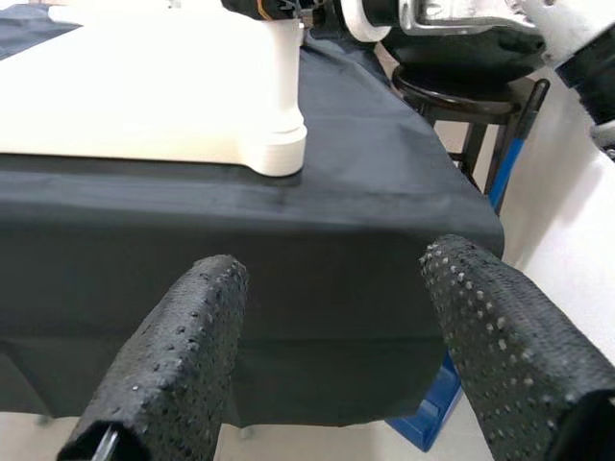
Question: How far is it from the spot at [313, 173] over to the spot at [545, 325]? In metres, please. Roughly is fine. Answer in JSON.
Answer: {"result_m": 0.32}

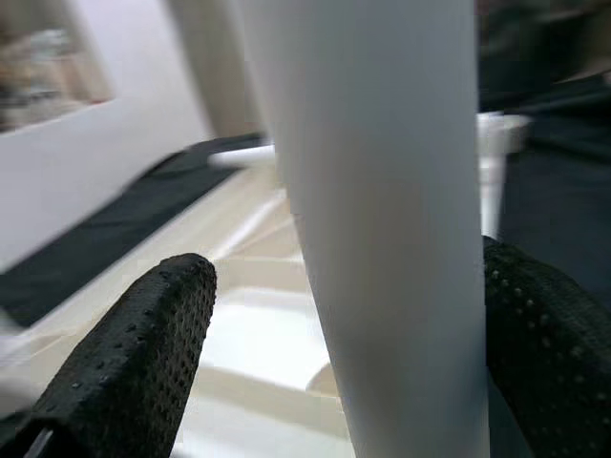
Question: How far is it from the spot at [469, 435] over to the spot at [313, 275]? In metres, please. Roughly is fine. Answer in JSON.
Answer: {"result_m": 0.05}

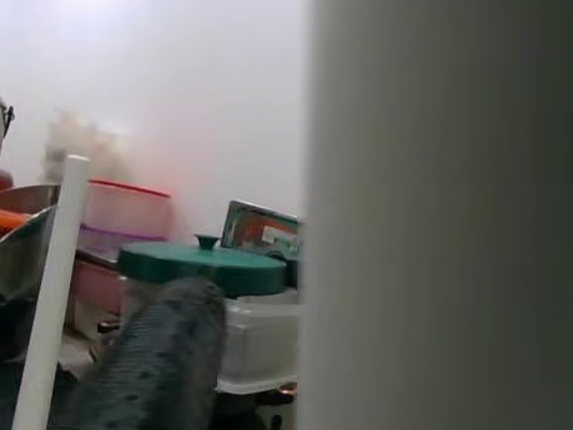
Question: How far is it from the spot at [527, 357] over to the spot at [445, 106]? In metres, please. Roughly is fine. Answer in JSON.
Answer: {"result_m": 0.03}

